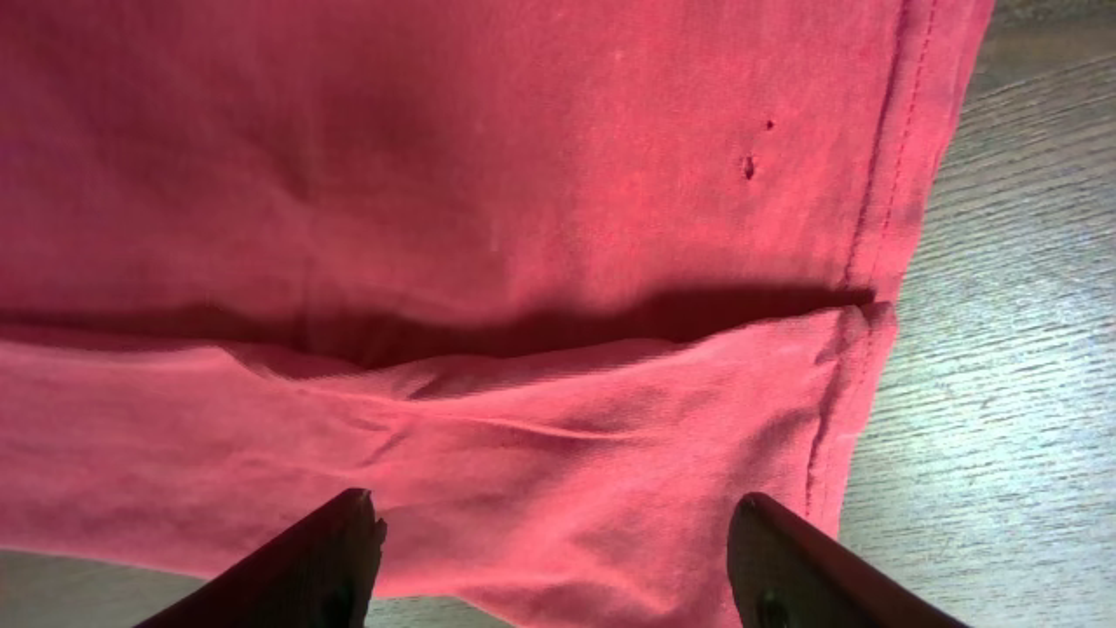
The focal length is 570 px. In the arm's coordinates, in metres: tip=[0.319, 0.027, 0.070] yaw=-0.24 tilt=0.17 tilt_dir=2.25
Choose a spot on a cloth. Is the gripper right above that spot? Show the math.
Cloth: at (459, 255)
Going straight down, the gripper lands at: (588, 355)
Gap right in the image ≈ -0.038 m
Gap up in the image ≈ 0.027 m
Image right, in the arm's axes = (cos(yaw), sin(yaw)) = (cos(-0.24), sin(-0.24)) = (0.971, -0.238)
Image up, in the arm's axes = (-sin(yaw), cos(yaw)) = (0.238, 0.971)
Move = gap right × image right + gap up × image up = -0.038 × (0.971, -0.238) + 0.027 × (0.238, 0.971) = (-0.030, 0.035) m
New position = tip + move = (0.319, 0.027) + (-0.030, 0.035) = (0.289, 0.062) m
Length of the move = √((-0.030)² + 0.035²) = 0.046 m
Lined up (within 0.02 m)? 0.046 ≥ 0.02, so no
